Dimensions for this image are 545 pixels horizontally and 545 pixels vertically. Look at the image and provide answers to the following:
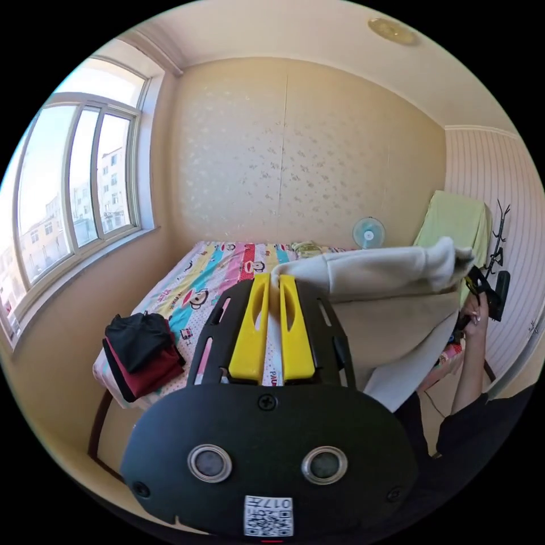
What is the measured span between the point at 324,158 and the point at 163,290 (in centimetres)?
188.9

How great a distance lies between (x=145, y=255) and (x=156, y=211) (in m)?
0.497

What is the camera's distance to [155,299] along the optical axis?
839 millimetres

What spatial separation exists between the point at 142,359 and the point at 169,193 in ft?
5.945

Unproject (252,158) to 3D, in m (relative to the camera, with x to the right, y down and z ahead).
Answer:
(-0.225, -1.219, 1.359)

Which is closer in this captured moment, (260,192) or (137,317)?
(137,317)

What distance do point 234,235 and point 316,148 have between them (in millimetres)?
1316

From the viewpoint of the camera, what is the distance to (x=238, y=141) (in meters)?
1.258

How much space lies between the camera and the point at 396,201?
153.8 centimetres

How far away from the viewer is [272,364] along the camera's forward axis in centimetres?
55.7

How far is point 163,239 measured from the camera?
5.077ft

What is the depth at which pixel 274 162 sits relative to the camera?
1.389 m

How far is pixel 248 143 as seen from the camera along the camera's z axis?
127.9cm

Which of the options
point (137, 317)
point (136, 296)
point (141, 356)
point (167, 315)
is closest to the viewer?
point (141, 356)

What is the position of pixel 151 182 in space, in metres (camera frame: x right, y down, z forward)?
(-1.247, -0.965, 1.162)

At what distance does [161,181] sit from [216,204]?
2.315ft

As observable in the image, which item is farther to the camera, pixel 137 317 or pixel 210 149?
pixel 210 149

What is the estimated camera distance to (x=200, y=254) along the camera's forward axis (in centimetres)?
146.4

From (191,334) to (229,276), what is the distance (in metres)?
0.562

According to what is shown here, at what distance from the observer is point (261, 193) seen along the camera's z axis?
1.543 m

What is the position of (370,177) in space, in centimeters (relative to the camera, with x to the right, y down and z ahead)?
(110.3, -114.1, 142.4)

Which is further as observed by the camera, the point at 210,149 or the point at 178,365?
the point at 210,149

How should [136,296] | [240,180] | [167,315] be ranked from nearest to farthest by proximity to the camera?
1. [167,315]
2. [136,296]
3. [240,180]
